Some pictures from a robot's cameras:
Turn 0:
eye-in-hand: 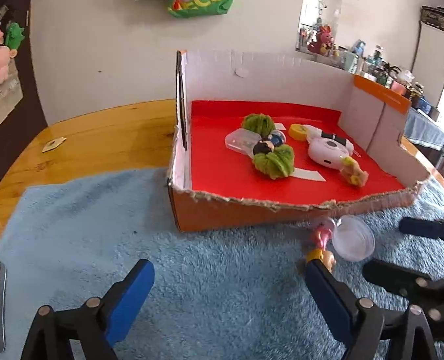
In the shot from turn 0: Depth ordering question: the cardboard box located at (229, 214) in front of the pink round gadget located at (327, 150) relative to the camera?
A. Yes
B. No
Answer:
A. Yes
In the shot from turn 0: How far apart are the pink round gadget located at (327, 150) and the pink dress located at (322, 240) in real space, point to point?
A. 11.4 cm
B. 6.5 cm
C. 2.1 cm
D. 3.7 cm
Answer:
A. 11.4 cm
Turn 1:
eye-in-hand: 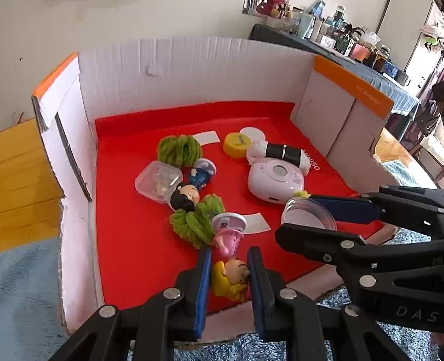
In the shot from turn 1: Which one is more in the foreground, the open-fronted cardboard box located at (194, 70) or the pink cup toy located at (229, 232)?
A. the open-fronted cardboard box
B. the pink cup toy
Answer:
B. the pink cup toy
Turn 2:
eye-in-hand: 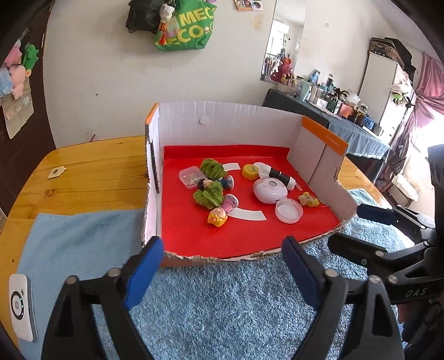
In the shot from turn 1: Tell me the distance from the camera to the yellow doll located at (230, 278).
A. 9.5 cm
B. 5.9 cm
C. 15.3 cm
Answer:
A. 9.5 cm
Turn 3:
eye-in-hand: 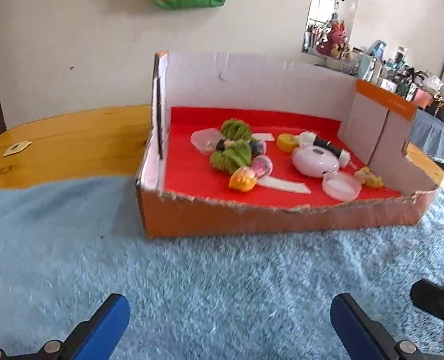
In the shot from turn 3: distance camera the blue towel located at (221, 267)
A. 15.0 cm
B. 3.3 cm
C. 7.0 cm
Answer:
A. 15.0 cm
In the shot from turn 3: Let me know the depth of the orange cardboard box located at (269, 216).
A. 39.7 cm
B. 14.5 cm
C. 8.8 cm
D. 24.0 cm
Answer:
B. 14.5 cm
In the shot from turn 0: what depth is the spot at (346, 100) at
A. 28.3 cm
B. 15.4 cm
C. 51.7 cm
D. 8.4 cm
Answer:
A. 28.3 cm
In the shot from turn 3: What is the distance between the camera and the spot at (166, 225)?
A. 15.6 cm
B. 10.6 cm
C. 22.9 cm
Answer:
A. 15.6 cm
